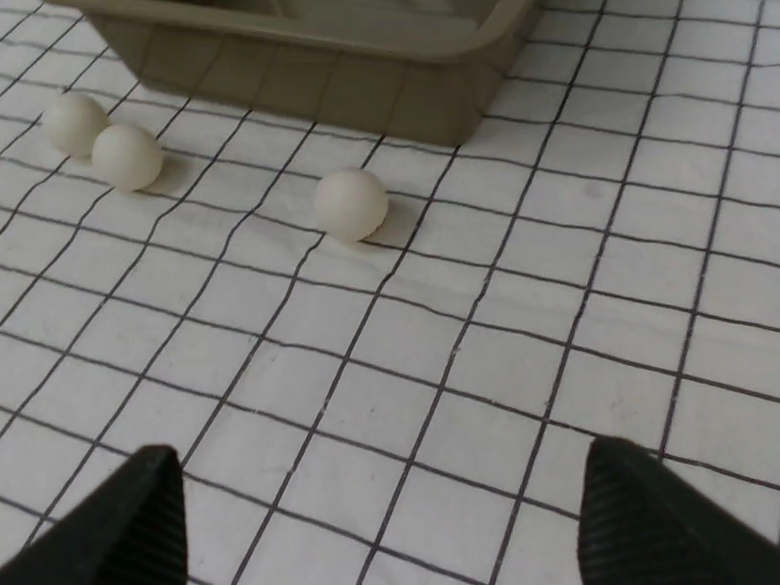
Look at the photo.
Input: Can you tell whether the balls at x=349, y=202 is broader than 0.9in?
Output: Yep.
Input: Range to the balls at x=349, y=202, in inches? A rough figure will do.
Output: 17in.
